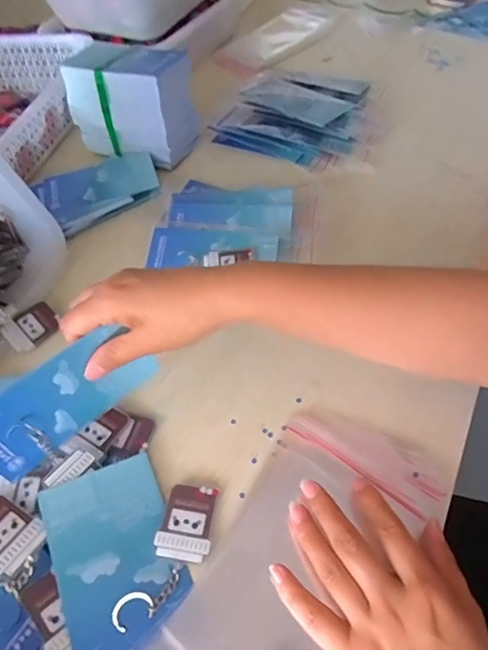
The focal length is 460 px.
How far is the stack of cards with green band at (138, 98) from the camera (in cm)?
57.2
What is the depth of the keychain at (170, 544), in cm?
30.8
